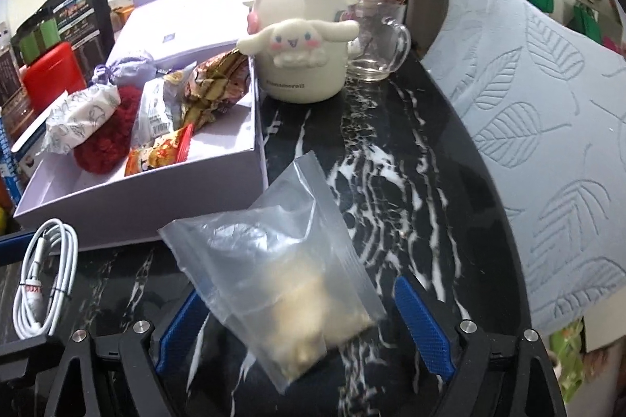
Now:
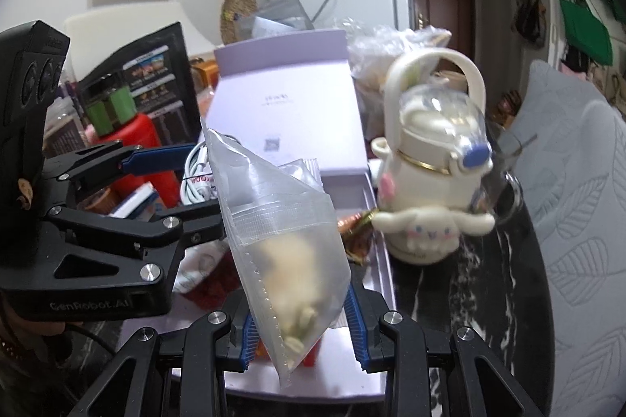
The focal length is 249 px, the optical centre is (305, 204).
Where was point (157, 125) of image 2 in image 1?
[77, 54]
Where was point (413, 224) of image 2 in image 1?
[272, 36]
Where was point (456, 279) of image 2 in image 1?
[349, 115]
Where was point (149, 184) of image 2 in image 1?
[65, 91]
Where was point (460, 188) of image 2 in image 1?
[317, 4]
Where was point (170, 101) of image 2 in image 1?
[89, 31]
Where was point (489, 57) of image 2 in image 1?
[421, 3]
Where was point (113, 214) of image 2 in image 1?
[33, 123]
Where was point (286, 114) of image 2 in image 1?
[184, 16]
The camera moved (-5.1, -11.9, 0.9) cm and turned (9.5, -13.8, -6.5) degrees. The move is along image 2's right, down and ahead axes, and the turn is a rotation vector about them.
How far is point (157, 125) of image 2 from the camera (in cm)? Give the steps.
In image 1: (77, 54)
Lens distortion: too large to triangulate
Depth ≈ 34.7 cm
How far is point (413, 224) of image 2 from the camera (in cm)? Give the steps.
In image 1: (272, 36)
Lens distortion: too large to triangulate
Depth ≈ 17.3 cm
